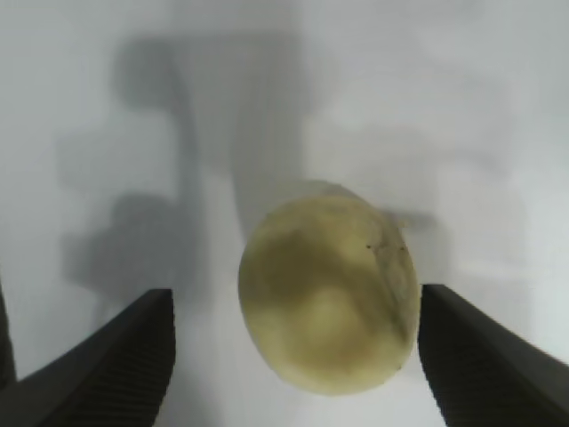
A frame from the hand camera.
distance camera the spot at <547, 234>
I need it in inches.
6.6
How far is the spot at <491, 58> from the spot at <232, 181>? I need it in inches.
4.6
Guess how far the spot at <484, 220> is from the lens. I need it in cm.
17.5
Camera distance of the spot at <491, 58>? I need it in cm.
17.6
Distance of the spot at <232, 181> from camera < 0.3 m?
Yes.
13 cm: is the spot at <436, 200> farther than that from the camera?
Yes.
